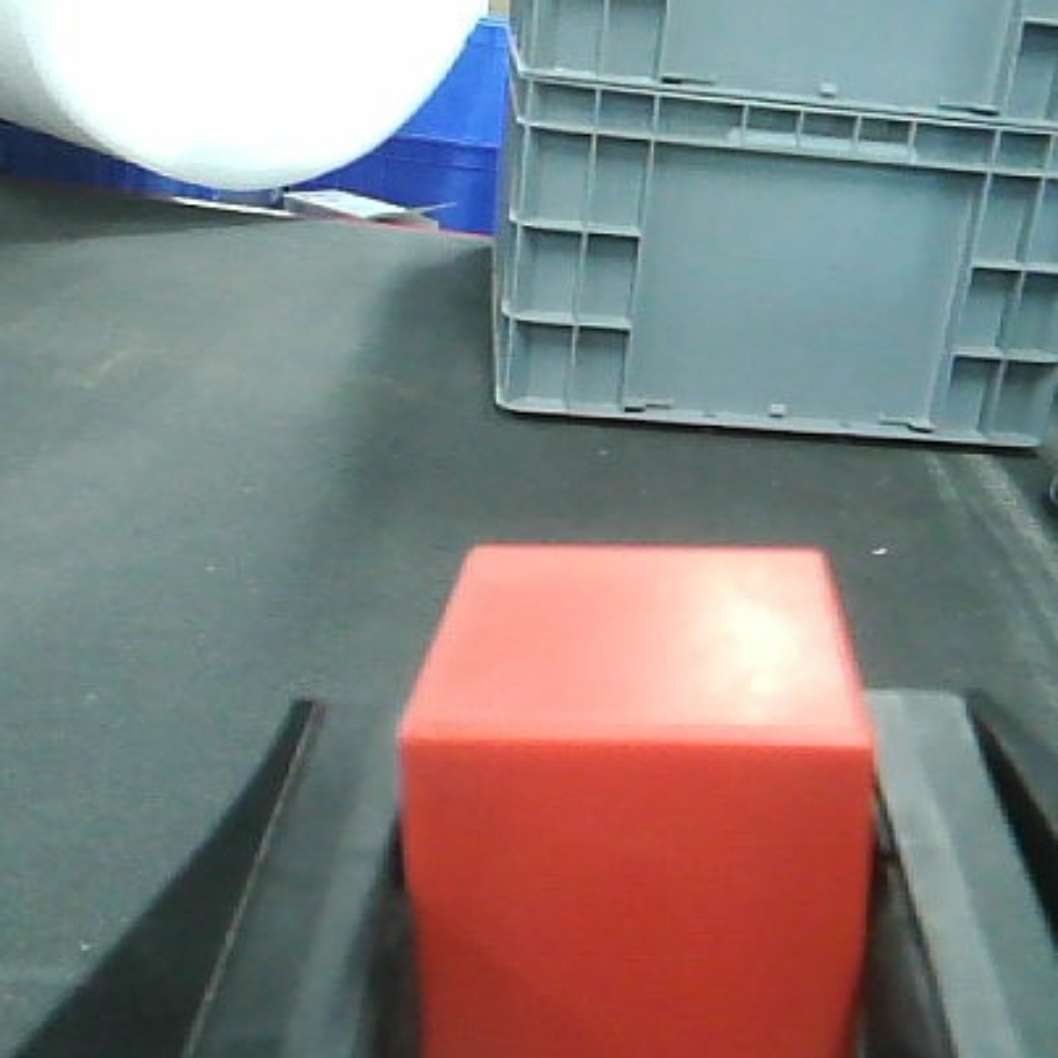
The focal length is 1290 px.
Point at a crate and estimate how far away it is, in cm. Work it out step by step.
Pixel: (812, 158)
Edges: (780, 429), (811, 110)
Span in the image = √((811 − 780)² + (429 − 110)²) = 321 px
Real span ≈ 21.7 cm
Distance from the camera = focal length × real span ÷ span in the image = 1290 × 21.7 ÷ 321 = 87.2 cm
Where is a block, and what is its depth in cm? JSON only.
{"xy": [636, 765], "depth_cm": 8.6}
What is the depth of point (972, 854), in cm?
10.1
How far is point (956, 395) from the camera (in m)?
0.91
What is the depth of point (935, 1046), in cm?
10.3
